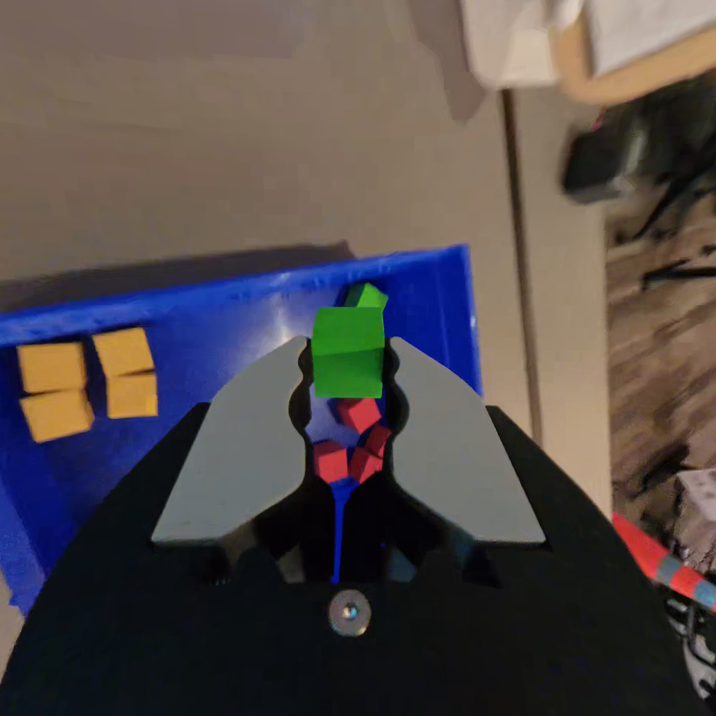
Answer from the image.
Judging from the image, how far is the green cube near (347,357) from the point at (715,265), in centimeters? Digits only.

329.3

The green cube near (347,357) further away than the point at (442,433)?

Yes.

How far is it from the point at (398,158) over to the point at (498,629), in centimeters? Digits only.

35.0

